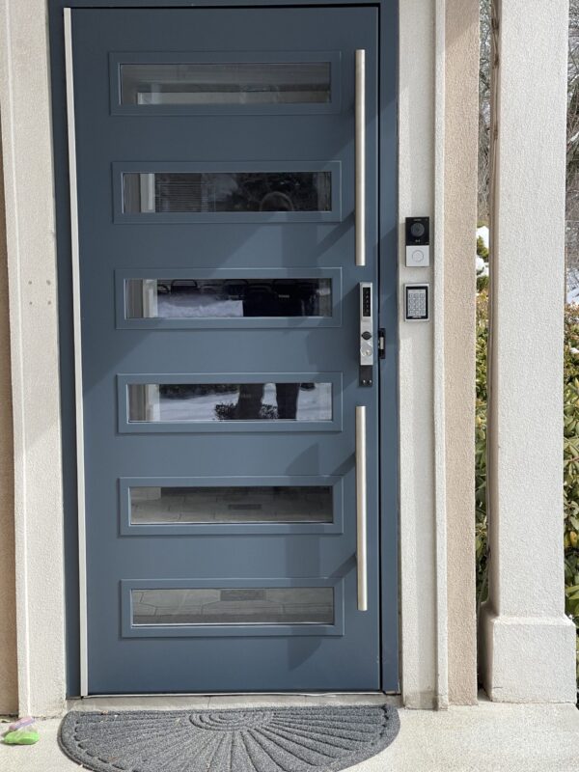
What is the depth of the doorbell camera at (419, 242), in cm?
293.6
